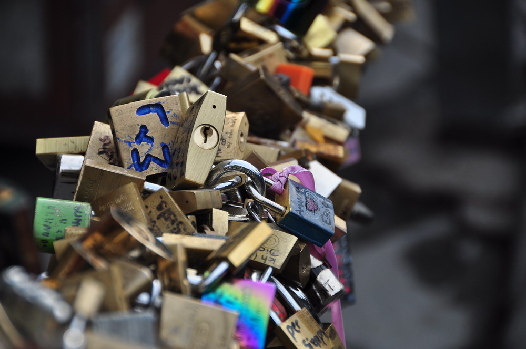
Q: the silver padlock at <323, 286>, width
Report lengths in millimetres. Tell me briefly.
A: That'd be about 28 mm.
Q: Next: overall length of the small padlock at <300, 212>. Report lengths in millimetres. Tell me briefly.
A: It measures roughly 53 mm.
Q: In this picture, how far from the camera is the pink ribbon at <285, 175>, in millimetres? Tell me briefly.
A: About 412 mm.
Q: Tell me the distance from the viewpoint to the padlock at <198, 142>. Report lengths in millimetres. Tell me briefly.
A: Roughly 388 mm from the viewpoint.
